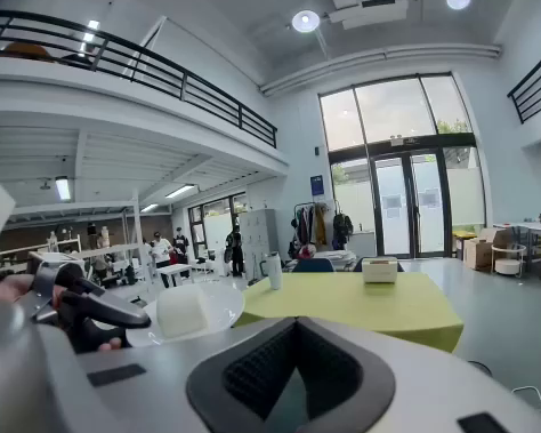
nearer item, the spot at 350,199 vs the spot at 227,149	spot at 227,149
nearer item, the spot at 219,194 vs the spot at 284,185	spot at 284,185
nearer item, the spot at 458,285 vs the spot at 293,199	spot at 458,285
sensor-to-spot at 311,109 distance (feet)	13
